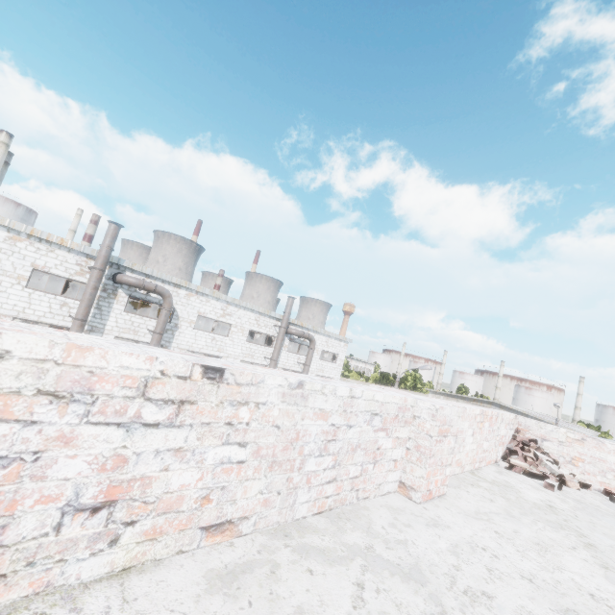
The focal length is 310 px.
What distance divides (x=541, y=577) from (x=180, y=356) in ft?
8.35

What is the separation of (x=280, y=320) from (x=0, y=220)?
1798cm

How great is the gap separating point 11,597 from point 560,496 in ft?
17.7

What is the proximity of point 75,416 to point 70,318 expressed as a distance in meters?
19.7

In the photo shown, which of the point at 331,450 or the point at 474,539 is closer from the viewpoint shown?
the point at 331,450

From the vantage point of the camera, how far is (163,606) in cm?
106

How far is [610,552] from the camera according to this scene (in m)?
2.59

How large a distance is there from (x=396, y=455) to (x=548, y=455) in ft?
14.7

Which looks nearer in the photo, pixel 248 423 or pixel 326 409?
pixel 248 423

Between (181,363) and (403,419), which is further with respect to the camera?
(403,419)

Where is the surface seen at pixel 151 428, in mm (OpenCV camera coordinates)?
(-598, 462, 1178)

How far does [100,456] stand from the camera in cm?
107

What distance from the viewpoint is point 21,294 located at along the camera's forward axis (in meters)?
15.2

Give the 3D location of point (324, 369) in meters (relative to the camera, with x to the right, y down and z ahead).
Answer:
(1.72, 6.32, 31.38)

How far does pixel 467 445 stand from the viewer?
12.6 feet

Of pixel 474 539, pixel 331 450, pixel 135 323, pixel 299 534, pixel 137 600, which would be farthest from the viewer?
pixel 135 323

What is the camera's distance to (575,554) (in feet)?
7.71

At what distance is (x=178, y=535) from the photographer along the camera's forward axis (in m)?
1.29

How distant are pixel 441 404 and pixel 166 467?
257 cm

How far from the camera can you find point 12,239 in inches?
582

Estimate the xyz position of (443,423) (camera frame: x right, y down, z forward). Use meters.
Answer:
(1.19, 1.01, 2.69)

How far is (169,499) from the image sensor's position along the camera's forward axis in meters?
1.25

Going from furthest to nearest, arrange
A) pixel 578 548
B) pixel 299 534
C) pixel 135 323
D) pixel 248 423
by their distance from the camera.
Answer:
pixel 135 323, pixel 578 548, pixel 299 534, pixel 248 423
